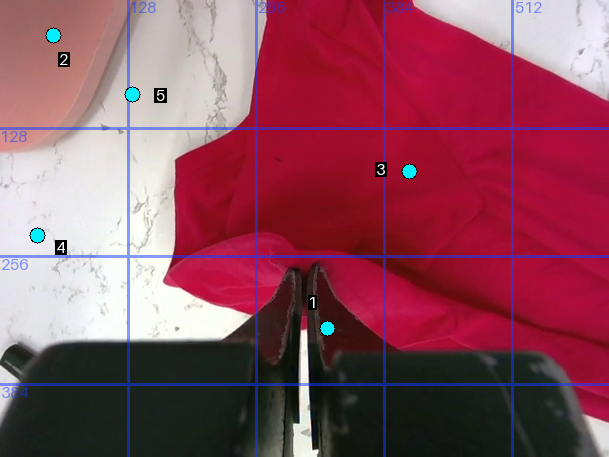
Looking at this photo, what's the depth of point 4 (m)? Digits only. 0.319
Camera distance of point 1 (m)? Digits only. 0.085
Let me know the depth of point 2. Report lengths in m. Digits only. 0.257
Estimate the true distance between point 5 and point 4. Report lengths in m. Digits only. 0.151
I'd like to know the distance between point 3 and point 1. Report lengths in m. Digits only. 0.205
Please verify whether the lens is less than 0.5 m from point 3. yes
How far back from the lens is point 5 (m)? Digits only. 0.287
